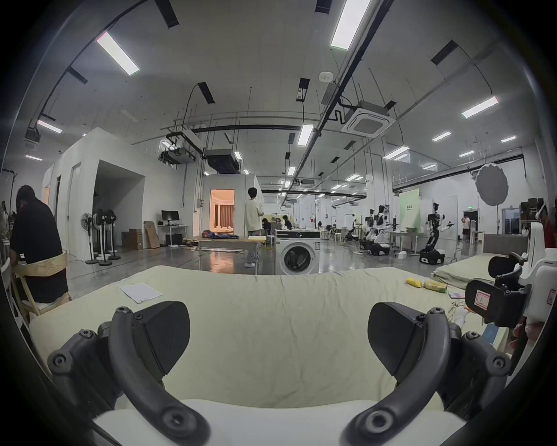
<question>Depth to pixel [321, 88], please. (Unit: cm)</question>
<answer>406 centimetres</answer>
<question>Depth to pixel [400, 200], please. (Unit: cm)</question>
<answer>489 centimetres</answer>
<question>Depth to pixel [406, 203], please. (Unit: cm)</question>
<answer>455 centimetres</answer>
